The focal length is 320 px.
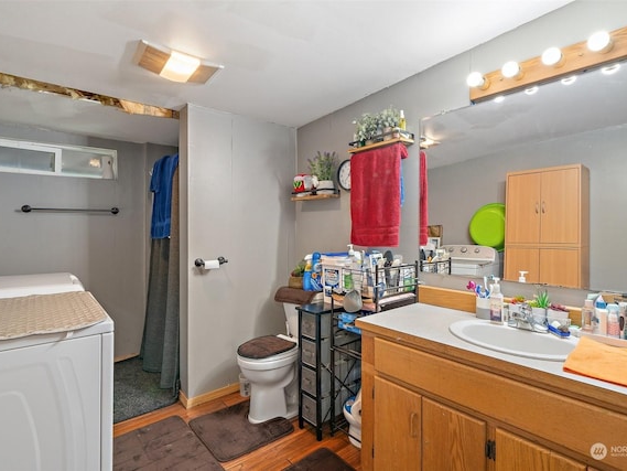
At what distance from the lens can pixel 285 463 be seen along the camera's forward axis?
177 centimetres

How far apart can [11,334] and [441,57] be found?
2199mm

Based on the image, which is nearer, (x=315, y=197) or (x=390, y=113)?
(x=390, y=113)

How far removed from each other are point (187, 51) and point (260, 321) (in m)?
2.07

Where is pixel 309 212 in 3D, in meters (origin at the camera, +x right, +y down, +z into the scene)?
(-0.03, -0.21, 2.83)

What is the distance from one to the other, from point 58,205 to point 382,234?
2936 mm

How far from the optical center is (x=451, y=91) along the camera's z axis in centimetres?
177

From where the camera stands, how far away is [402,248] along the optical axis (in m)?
2.03

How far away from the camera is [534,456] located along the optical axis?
94 centimetres

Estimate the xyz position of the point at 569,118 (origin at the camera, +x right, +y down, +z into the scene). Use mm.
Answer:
(1098, -501, 1347)

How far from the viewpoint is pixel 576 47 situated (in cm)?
132

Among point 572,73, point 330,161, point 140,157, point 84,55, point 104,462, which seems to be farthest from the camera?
point 140,157

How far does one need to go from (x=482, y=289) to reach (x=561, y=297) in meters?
0.31

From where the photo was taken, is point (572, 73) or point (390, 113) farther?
point (390, 113)

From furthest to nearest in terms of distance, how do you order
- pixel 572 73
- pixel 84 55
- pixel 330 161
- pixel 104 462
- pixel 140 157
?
pixel 140 157
pixel 330 161
pixel 84 55
pixel 572 73
pixel 104 462

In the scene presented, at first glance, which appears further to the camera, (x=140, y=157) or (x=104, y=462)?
(x=140, y=157)

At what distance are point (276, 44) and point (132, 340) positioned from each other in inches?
123

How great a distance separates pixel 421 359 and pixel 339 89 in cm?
175

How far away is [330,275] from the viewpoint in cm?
209

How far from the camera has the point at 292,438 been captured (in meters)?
1.99

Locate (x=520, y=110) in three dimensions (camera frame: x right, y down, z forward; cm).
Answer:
(99, -59, 150)

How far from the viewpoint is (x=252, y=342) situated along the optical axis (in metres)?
2.28

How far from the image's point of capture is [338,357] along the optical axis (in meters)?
2.03
